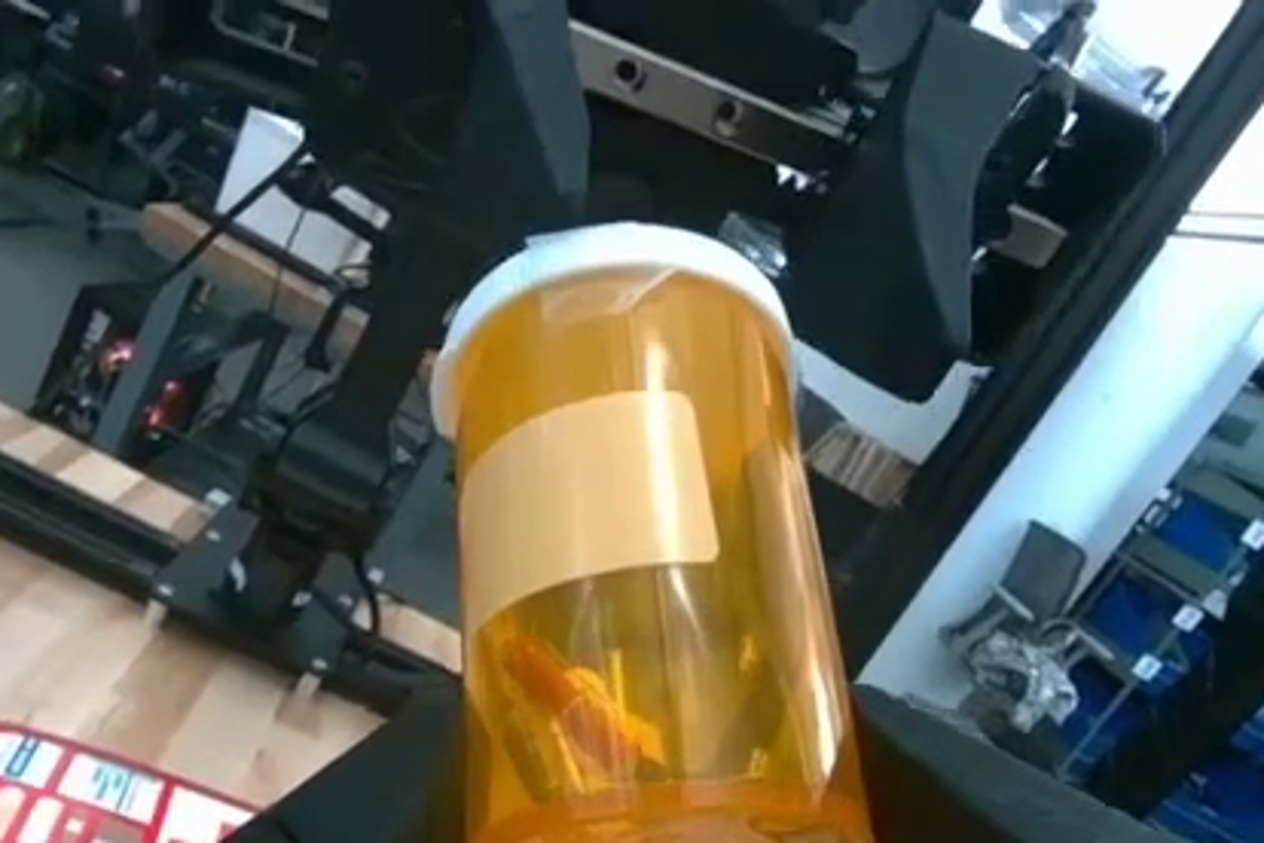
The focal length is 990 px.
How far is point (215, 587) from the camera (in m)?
0.65
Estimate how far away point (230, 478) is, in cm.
259.9
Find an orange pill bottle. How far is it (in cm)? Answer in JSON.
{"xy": [642, 597], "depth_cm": 9.2}
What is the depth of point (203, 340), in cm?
245.3
